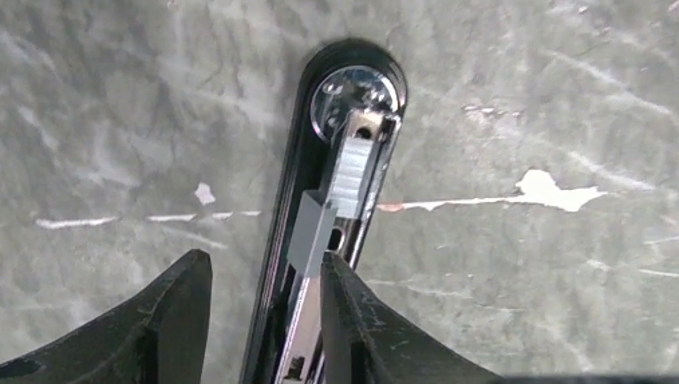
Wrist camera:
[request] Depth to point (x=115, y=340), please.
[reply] 8.4 centimeters
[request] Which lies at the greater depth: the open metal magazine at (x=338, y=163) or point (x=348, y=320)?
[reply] the open metal magazine at (x=338, y=163)
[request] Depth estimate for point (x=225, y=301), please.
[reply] 22.8 centimeters
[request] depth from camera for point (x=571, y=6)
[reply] 20.2 centimeters
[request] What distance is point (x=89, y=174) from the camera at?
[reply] 19.9 centimeters
